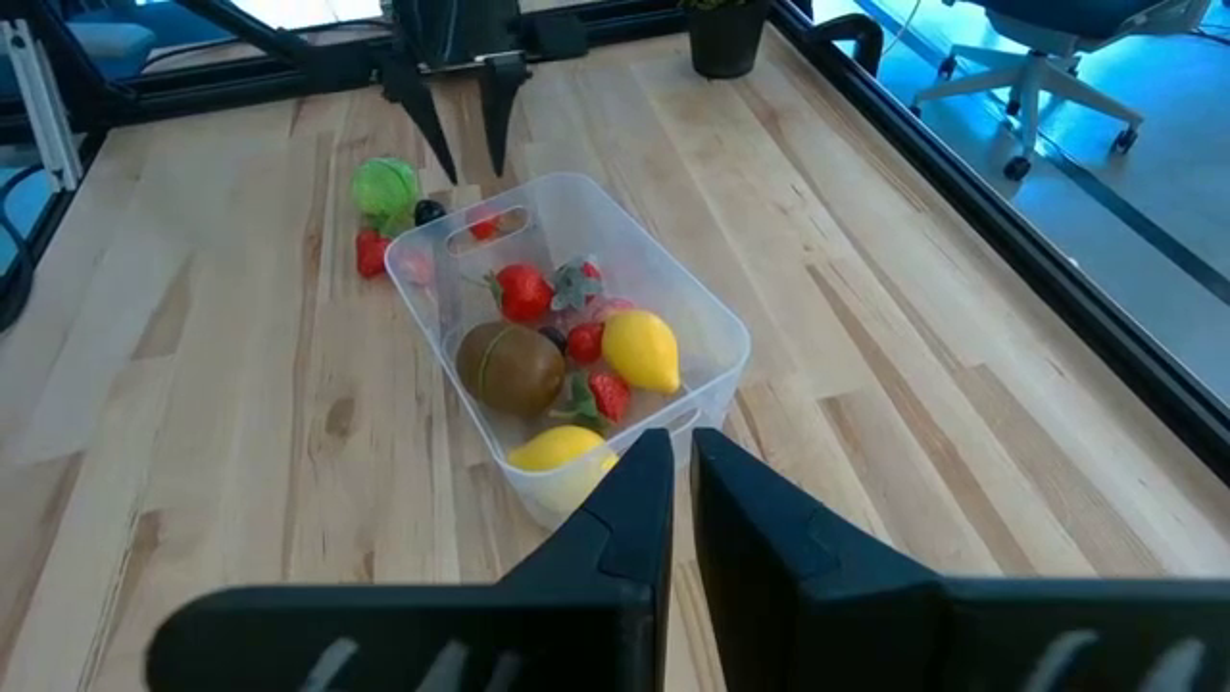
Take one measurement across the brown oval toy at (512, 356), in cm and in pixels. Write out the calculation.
Physical span ≈ 4.9 cm
Edges: (496, 408), (523, 326)
Apparent span = sqrt((523 - 496)^2 + (408 - 326)^2) = 86 px
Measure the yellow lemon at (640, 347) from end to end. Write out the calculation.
Physical span ≈ 4.1 cm
Edges: (640, 310), (640, 387)
Apparent span = 387 - 310 = 77 px
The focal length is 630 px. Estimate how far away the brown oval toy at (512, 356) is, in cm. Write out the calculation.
Depth = focal length * physical span / apparent span = 630 * 4.9 / 86 = 35.9 cm
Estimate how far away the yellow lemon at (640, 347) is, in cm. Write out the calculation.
Depth = focal length * physical span / apparent span = 630 * 4.1 / 77 = 33.5 cm
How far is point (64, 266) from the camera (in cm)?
50.0
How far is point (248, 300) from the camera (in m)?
0.466
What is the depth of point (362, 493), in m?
0.359
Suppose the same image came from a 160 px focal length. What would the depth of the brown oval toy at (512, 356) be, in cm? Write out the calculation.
Depth = focal length * physical span / apparent span = 160 * 4.9 / 86 = 9.1 cm
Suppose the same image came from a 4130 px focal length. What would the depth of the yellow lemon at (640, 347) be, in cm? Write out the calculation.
Depth = focal length * physical span / apparent span = 4130 * 4.1 / 77 = 219.9 cm
